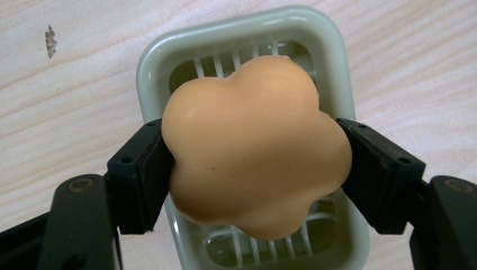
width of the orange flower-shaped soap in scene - 5.9 cm
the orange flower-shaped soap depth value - 7.2 cm
